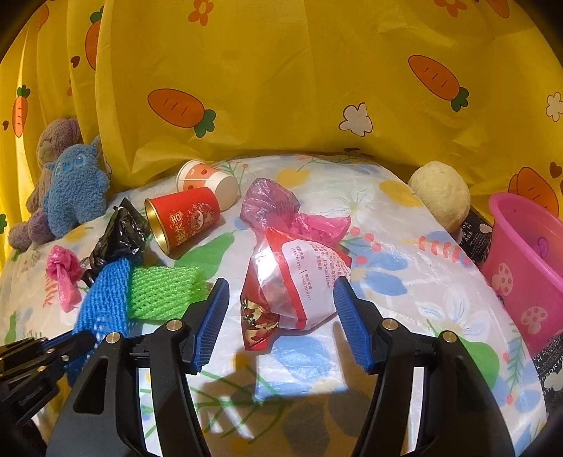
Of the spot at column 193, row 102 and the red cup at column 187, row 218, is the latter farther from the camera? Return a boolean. false
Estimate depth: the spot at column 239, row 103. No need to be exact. 340 millimetres
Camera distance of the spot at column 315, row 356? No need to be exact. 140 millimetres
